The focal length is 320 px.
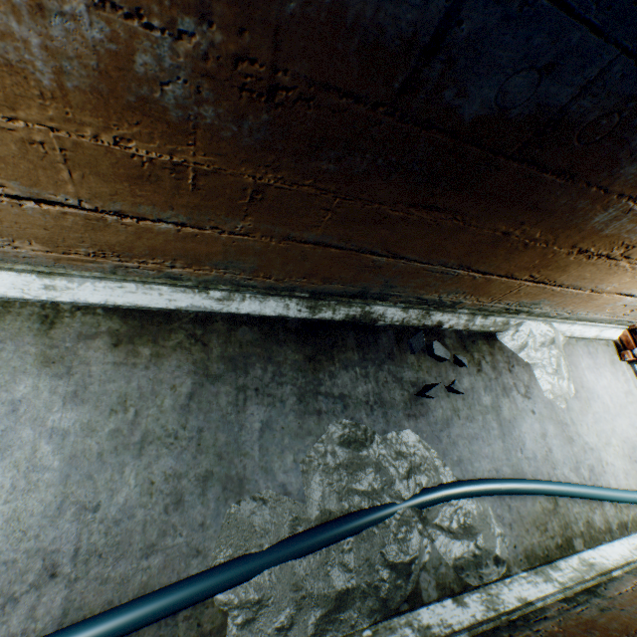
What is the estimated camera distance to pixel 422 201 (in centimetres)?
125

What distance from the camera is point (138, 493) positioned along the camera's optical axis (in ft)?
4.44

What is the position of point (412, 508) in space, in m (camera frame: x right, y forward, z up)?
(0.50, 1.68, -1.00)

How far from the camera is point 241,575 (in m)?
1.30

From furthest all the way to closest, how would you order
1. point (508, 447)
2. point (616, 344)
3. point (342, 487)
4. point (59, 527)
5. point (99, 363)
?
point (616, 344) → point (508, 447) → point (342, 487) → point (99, 363) → point (59, 527)

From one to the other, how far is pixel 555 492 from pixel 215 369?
2.31 metres

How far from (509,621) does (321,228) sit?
2070mm

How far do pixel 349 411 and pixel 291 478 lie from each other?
19.3 inches

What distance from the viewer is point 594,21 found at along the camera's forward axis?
0.75 m

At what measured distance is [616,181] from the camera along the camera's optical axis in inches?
49.2

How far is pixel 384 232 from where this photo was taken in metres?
1.41

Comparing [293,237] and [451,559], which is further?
[451,559]

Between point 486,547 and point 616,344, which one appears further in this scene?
point 616,344

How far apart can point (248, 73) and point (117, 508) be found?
161 centimetres

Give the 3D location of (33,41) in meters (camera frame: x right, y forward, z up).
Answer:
(-0.61, 0.68, 0.59)

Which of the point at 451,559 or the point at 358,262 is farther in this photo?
the point at 451,559

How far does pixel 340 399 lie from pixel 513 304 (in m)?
1.49

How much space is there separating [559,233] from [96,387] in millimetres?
2300

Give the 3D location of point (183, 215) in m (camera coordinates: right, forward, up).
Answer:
(-0.51, 1.20, 0.39)

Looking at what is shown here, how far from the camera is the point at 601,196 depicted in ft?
4.34

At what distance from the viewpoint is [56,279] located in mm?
1446

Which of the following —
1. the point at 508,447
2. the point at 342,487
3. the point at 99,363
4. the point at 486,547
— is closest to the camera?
the point at 99,363

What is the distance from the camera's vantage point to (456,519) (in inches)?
70.2
